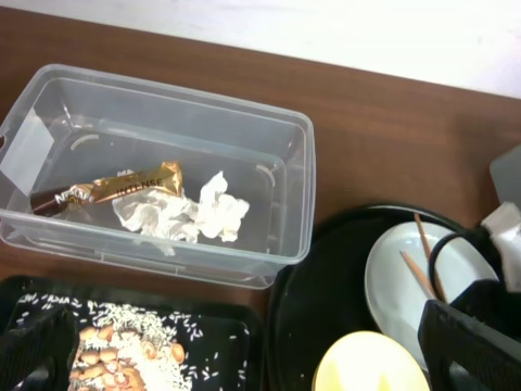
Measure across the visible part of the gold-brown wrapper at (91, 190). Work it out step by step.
Physical span ≈ 16.5 cm
Endpoints: (30, 200), (181, 177)
Apparent span = √((181 − 30)² + (200 − 177)²) = 153 px
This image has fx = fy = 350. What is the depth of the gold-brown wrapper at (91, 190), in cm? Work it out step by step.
Depth = focal length × physical span ÷ apparent span = 350 × 16.5 ÷ 153 = 37.7 cm
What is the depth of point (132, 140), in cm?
48.0
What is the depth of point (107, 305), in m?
0.380
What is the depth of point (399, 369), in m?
0.371
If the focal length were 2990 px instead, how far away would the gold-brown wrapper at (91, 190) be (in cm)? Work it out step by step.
Depth = focal length × physical span ÷ apparent span = 2990 × 16.5 ÷ 153 = 322.5 cm
